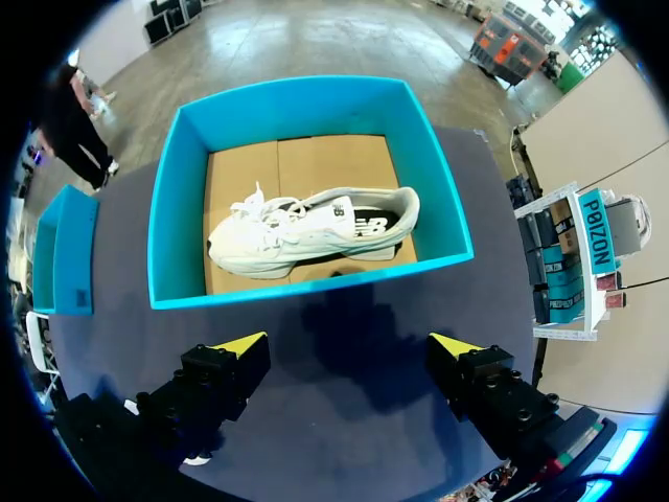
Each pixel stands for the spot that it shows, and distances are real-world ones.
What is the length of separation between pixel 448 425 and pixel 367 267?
0.373 metres

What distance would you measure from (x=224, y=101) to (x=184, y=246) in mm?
226

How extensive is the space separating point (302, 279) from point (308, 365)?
0.446 ft

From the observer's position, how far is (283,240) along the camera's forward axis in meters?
0.240

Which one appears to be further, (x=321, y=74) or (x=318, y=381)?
(x=321, y=74)

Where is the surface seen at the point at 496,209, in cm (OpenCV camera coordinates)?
(34.0, -11.0, 42.0)

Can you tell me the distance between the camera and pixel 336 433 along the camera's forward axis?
292 millimetres

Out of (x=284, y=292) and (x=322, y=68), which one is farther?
(x=322, y=68)

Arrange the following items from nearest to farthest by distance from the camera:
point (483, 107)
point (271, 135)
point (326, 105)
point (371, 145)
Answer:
point (326, 105), point (271, 135), point (371, 145), point (483, 107)

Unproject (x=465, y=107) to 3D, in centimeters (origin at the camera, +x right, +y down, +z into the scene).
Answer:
(115.4, -148.7, 158.1)

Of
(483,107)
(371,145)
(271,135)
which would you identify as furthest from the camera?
(483,107)

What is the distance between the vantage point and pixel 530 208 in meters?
0.960

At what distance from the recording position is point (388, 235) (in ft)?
0.866

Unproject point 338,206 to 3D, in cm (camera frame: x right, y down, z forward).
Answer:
(-1.3, -5.9, 25.4)

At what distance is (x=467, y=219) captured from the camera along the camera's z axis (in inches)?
15.74

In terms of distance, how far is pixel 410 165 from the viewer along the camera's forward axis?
0.326 m

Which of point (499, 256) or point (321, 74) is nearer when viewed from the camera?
point (499, 256)

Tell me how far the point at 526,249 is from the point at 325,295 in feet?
4.390

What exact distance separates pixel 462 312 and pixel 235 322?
394mm

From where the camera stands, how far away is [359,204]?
0.303 meters

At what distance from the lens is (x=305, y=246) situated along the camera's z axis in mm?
243

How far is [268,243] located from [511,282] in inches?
19.21

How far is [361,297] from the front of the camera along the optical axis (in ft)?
1.115
